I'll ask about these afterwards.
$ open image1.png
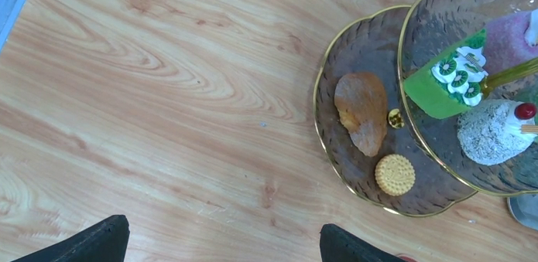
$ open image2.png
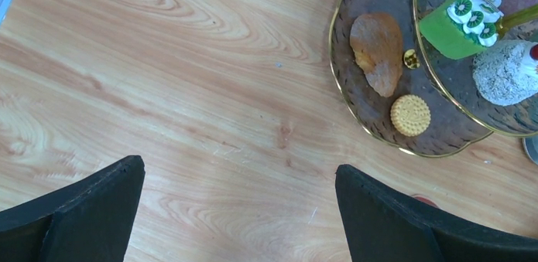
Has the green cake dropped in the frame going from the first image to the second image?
No

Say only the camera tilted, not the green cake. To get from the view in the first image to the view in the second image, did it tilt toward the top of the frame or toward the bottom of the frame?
Toward the bottom of the frame

